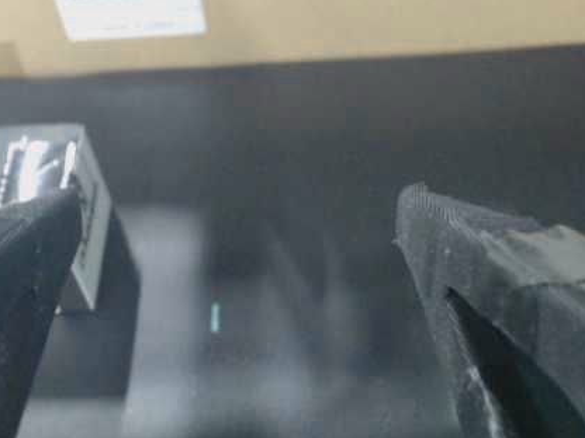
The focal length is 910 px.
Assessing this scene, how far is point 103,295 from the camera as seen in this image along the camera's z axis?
37.5 cm

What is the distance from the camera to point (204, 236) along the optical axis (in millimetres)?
390

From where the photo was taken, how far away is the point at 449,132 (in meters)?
0.416

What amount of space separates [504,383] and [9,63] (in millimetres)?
376

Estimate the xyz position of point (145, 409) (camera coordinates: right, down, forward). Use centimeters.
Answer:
(-5.5, 7.2, 34.4)

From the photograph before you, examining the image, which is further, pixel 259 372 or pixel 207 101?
pixel 207 101

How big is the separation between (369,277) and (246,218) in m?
0.060

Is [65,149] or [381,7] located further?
[381,7]

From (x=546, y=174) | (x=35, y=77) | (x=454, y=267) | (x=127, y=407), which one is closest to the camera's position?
(x=454, y=267)

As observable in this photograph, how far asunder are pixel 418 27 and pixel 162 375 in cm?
20.3

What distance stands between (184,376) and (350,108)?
0.503ft

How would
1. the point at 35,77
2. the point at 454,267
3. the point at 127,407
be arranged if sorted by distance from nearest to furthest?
1. the point at 454,267
2. the point at 127,407
3. the point at 35,77

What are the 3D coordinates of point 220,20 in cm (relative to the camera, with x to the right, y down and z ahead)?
(-3.4, -9.4, 42.7)

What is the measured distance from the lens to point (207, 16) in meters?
0.424

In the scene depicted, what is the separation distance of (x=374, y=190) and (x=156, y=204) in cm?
9.6

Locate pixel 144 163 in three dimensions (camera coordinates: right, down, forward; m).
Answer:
(-0.068, -0.026, 0.417)

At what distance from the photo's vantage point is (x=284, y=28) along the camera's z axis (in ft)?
1.418

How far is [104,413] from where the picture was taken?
0.344 m

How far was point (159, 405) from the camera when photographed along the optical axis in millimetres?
344

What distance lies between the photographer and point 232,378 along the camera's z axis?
34.9 cm

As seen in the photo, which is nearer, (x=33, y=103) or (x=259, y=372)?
(x=259, y=372)

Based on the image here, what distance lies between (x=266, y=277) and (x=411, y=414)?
81 millimetres

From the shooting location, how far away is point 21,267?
122 millimetres
